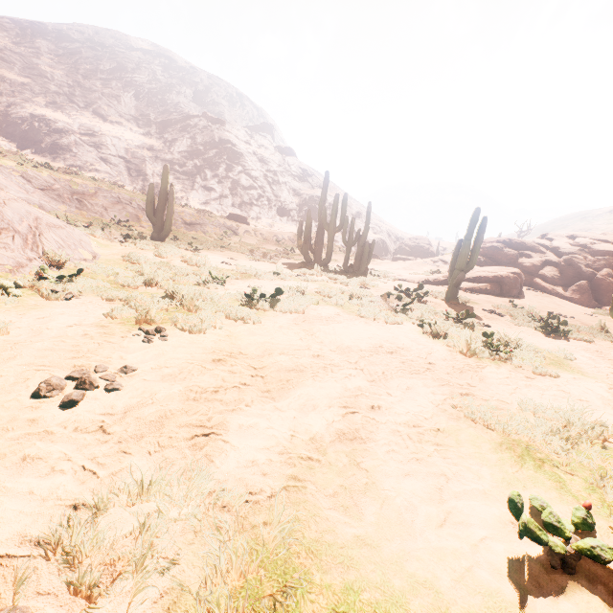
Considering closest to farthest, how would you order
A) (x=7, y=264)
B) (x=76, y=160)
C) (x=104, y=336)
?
(x=104, y=336) → (x=7, y=264) → (x=76, y=160)

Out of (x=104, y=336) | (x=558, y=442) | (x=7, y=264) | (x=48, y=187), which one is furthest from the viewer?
(x=48, y=187)

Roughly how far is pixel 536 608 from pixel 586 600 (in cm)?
30

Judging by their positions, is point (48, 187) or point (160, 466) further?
point (48, 187)

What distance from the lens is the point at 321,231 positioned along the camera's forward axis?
18719mm

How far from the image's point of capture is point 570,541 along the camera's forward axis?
1.77 m

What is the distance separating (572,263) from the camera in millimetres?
18969

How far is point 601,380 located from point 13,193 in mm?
23500

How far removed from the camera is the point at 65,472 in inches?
74.7

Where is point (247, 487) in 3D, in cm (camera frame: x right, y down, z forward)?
(-38, 117, 198)

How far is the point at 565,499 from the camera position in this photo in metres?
2.28

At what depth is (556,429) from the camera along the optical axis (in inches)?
122

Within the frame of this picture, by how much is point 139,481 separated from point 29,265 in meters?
6.91

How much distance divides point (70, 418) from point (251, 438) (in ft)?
4.62

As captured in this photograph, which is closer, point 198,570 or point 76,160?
point 198,570

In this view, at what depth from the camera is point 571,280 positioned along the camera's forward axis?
18.8 metres

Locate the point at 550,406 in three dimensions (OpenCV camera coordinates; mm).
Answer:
(2982, 1225, 3750)

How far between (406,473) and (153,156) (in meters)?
56.3

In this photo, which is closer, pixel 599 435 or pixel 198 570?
pixel 198 570

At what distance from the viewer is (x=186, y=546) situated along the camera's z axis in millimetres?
1555

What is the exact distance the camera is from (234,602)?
1.36 metres

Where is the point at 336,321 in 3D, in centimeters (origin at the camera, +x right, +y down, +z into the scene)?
(66, 32, 666)

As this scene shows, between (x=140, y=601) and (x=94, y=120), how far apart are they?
67.0m
